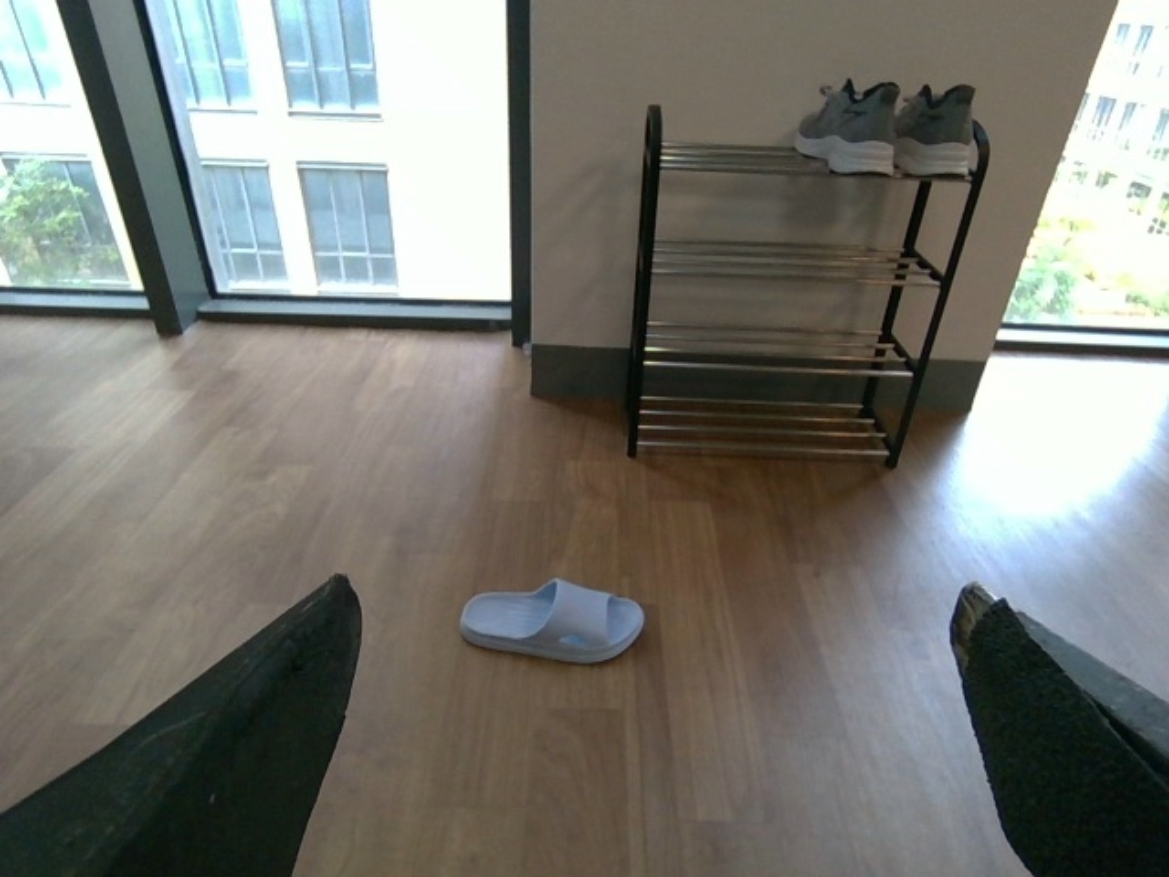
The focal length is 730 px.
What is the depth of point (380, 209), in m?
1.85
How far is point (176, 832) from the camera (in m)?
0.06
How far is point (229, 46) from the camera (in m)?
1.65
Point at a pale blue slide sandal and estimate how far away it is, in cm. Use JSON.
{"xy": [570, 622], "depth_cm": 86.0}
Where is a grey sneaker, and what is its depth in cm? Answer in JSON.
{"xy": [850, 132], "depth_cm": 104.5}
